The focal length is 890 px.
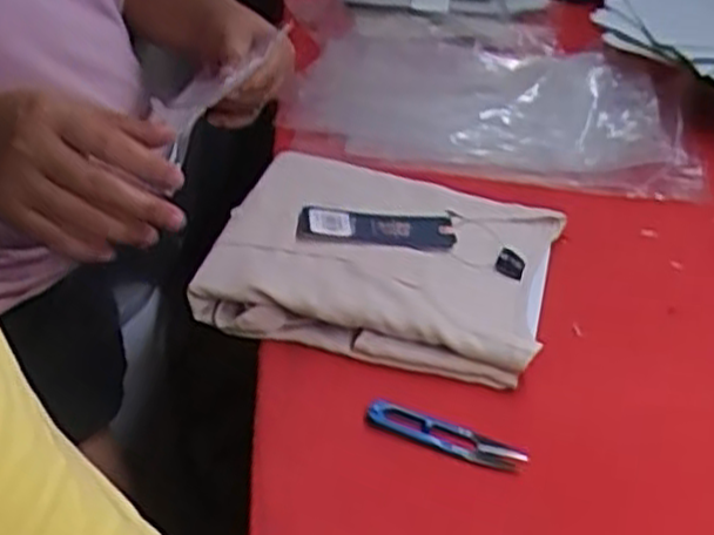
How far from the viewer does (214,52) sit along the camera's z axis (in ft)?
2.54

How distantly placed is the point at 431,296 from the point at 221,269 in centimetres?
15.7

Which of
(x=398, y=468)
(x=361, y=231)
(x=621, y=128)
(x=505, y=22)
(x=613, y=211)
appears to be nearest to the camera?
(x=398, y=468)

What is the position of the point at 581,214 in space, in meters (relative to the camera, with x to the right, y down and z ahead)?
(0.200, -0.047, 0.781)

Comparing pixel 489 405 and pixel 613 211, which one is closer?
pixel 489 405

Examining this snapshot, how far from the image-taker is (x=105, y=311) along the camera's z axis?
0.91 metres

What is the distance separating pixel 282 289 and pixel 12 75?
27.0 centimetres

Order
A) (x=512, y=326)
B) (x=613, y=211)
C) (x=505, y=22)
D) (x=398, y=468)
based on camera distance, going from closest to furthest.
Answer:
(x=398, y=468) → (x=512, y=326) → (x=613, y=211) → (x=505, y=22)

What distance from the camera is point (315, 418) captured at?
1.908 ft

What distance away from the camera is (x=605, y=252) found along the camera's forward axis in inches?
30.33

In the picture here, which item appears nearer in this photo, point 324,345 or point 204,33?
point 324,345

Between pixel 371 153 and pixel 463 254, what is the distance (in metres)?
0.18

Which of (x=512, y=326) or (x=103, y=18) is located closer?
(x=512, y=326)

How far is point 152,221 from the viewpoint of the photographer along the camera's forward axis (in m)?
0.54

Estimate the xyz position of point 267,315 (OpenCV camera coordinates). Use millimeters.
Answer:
(-64, 34, 633)

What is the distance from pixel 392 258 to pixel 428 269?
0.097 feet

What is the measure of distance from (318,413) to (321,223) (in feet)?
0.57

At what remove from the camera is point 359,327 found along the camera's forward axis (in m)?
0.62

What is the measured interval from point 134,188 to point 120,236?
3.3cm

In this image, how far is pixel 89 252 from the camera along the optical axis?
54.0cm

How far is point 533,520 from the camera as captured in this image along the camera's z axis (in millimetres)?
550

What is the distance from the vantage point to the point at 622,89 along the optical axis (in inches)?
36.77

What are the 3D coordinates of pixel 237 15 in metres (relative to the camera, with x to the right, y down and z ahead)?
(-0.103, -0.219, 0.773)
